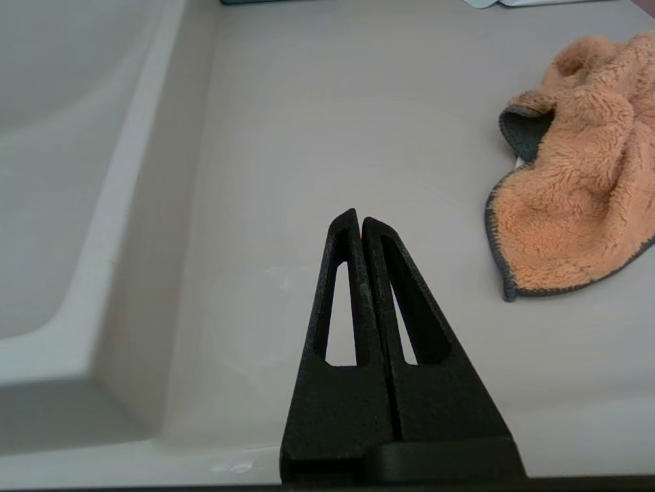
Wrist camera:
Which is the closer of the two, the counter at pixel 338,122 or the tan fuzzy towel at pixel 610,177?
the tan fuzzy towel
How far off is the spot at pixel 477,117 from whoever took this picture?
28 centimetres
Say which is more distant from the camera: the spot at pixel 101,119 or the spot at pixel 557,441.
the spot at pixel 101,119
I'd like to know the distance between the spot at pixel 557,441 and the counter at pixel 338,122.
22 centimetres
What's the depth to the spot at pixel 101,431?
18 centimetres
